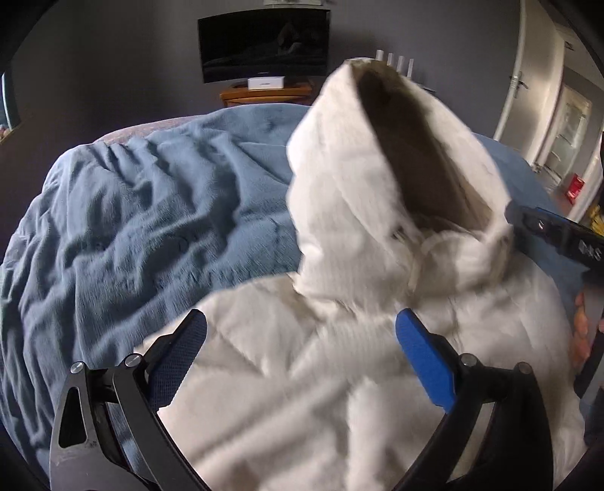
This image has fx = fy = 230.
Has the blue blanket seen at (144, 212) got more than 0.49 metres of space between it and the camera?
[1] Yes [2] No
[2]
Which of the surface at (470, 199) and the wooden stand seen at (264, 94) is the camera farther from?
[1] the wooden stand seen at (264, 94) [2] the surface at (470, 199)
[1]
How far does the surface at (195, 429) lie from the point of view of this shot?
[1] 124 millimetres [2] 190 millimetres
[1]
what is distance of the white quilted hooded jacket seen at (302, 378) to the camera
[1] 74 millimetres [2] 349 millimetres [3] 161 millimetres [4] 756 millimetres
[3]
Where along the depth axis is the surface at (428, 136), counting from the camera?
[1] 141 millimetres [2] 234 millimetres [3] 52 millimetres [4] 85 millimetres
[2]
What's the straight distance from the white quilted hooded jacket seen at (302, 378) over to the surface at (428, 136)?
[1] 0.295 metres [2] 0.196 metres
[1]
